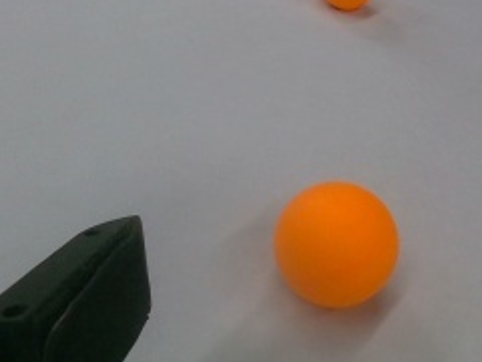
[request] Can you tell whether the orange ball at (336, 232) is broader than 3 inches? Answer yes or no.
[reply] no
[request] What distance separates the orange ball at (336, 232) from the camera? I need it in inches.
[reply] 4.9 inches
